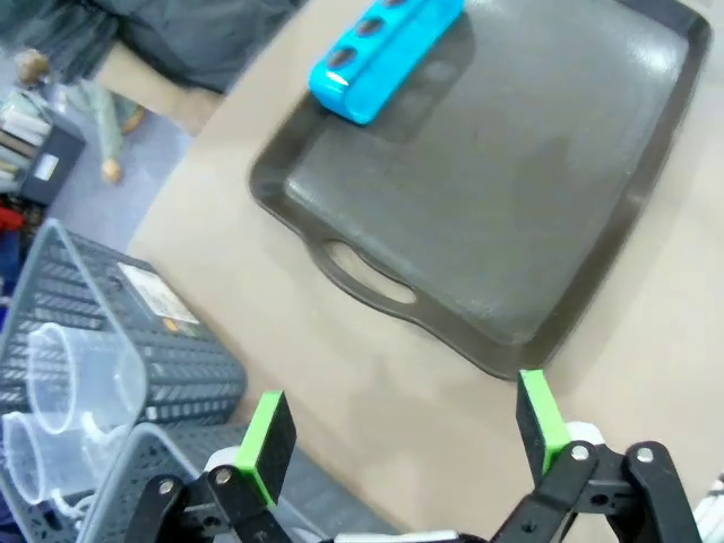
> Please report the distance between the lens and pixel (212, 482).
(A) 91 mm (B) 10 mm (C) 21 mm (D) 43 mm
A
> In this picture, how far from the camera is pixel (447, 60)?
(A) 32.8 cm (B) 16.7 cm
A
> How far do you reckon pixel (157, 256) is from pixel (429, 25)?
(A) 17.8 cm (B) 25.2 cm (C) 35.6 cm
C
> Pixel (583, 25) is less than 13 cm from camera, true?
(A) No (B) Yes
A
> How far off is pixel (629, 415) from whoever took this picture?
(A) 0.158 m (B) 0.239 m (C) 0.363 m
B
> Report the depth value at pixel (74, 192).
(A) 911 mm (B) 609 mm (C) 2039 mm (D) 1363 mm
C
